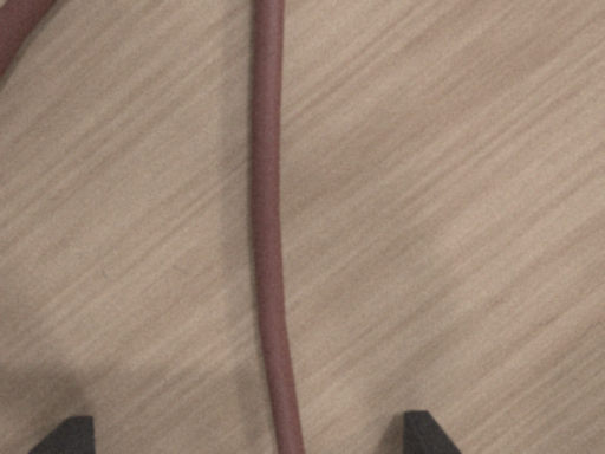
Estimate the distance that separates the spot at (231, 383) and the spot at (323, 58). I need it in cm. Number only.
8.3
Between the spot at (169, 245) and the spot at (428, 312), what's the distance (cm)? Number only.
6.7
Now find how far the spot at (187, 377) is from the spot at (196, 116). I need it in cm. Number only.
6.5
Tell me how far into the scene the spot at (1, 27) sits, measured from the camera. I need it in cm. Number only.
9.4
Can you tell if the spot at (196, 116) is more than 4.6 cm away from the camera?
Yep
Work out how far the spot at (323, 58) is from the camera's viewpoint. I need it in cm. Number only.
10.5
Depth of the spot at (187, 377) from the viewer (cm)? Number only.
11.3
